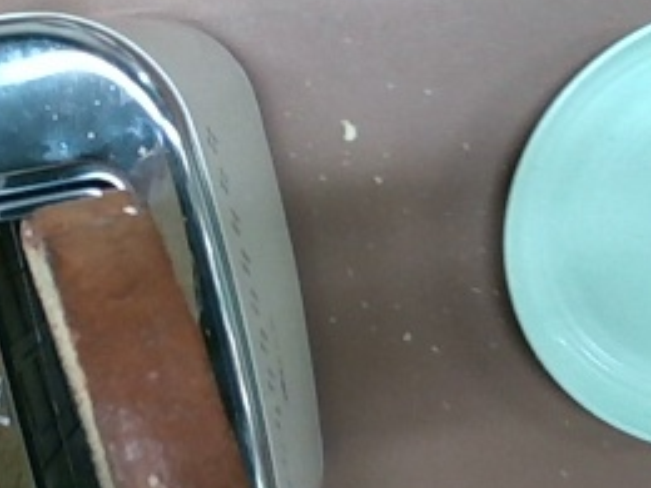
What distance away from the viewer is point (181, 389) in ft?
0.447

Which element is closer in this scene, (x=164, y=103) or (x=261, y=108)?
(x=164, y=103)

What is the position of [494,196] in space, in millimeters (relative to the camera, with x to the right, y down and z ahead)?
(76, -22, 447)

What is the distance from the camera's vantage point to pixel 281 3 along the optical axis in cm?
43.1

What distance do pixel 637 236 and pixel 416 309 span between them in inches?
4.09

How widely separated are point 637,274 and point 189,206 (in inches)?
9.93

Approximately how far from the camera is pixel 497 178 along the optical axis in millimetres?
445

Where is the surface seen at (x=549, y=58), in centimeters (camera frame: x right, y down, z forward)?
(9.8, -8.1, 43.3)

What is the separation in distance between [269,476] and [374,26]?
0.728ft

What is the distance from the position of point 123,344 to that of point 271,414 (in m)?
0.173

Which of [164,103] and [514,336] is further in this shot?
[514,336]

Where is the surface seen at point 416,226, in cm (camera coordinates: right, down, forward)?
(4.2, -0.8, 45.1)

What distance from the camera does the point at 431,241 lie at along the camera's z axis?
17.81 inches

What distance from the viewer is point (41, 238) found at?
144mm

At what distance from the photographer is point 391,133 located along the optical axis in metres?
0.442

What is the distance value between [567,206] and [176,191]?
8.85 inches

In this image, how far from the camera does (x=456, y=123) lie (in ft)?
1.445

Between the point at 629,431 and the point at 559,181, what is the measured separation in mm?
119

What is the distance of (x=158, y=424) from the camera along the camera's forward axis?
134 millimetres

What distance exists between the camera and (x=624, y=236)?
0.442m
